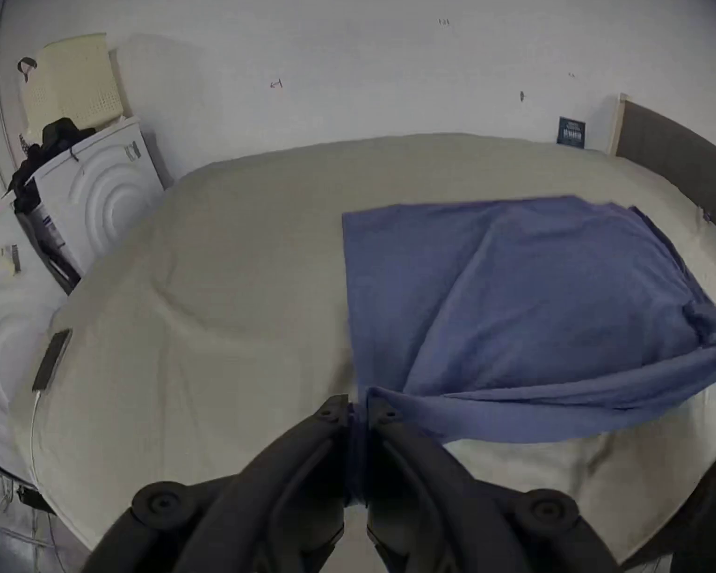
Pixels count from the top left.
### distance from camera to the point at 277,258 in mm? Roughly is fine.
approximately 367 mm

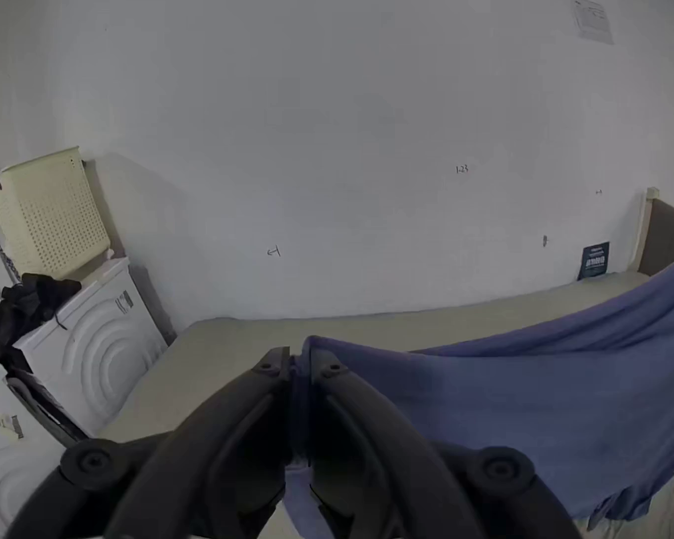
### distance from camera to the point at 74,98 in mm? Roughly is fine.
approximately 663 mm

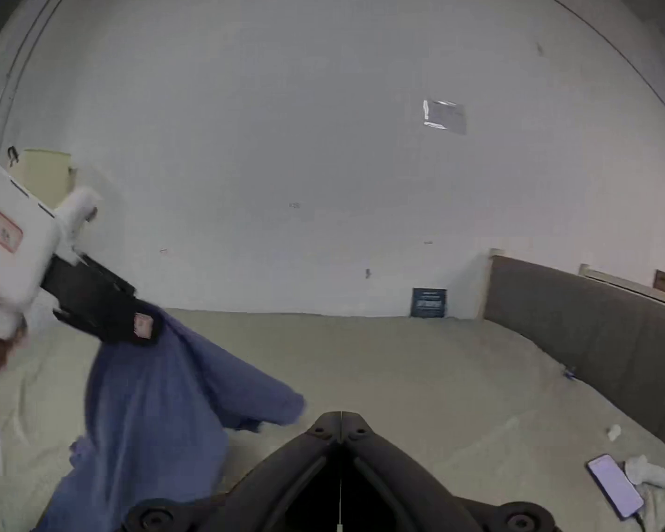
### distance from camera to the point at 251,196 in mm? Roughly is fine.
approximately 1123 mm

